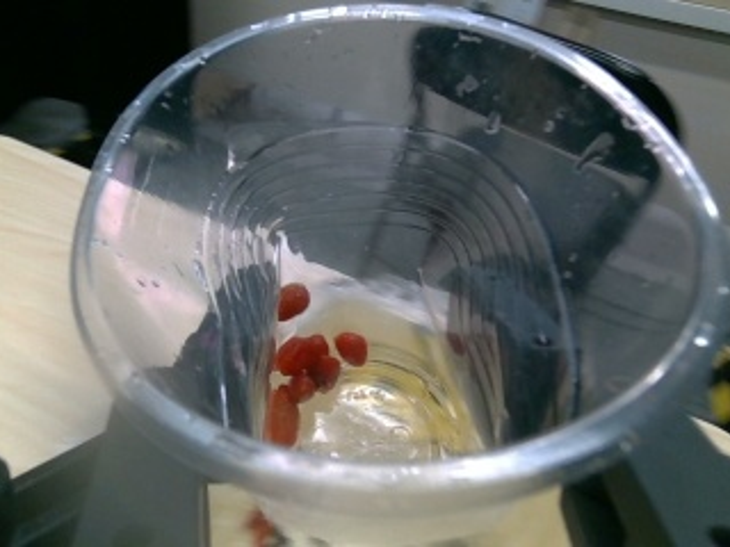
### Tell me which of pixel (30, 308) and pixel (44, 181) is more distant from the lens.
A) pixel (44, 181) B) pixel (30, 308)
A)

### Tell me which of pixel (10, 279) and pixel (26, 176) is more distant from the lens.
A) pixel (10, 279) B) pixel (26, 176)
B)

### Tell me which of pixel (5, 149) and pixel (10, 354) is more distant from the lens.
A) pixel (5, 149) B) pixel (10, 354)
A)

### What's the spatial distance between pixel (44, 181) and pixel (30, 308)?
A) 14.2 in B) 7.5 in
B)

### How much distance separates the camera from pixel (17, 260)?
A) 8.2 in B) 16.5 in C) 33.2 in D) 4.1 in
B)

